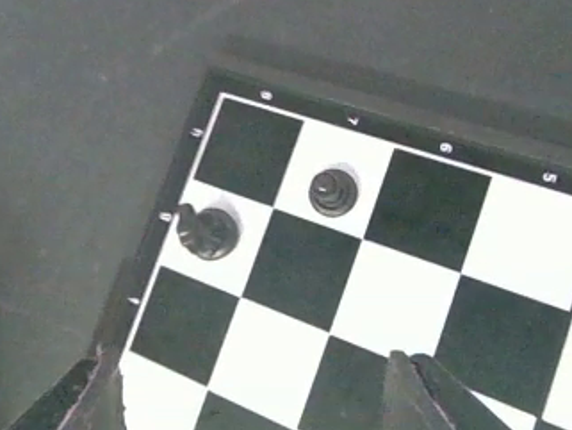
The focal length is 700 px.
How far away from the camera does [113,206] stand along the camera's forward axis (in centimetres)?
26.9

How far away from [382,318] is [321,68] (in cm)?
9.3

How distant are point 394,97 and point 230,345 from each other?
102 millimetres

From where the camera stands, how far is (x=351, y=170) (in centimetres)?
23.1

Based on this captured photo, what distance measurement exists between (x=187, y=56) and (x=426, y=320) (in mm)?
134

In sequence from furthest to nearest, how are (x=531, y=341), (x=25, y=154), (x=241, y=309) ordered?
(x=25, y=154), (x=241, y=309), (x=531, y=341)

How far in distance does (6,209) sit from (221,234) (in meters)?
0.107

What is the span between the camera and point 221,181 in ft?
0.793

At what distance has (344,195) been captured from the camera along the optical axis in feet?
0.740

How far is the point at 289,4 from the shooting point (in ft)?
0.860

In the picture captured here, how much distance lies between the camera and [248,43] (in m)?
0.264

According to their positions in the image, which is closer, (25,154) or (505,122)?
(505,122)

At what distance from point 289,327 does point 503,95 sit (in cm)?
10.5

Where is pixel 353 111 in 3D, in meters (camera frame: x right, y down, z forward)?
(0.023, -0.035, 0.234)

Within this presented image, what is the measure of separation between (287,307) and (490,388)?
6.5 cm

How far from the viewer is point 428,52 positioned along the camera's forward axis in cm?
24.6

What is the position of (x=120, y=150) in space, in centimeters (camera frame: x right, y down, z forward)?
(-6.6, -2.5, 27.1)

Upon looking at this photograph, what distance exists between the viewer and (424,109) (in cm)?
24.4

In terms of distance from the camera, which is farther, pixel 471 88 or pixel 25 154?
pixel 25 154

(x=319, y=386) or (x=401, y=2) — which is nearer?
(x=319, y=386)

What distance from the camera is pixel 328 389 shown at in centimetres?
22.4

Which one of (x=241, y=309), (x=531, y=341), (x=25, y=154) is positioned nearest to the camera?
(x=531, y=341)

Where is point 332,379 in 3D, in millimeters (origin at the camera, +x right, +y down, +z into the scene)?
(14, 51, 224)
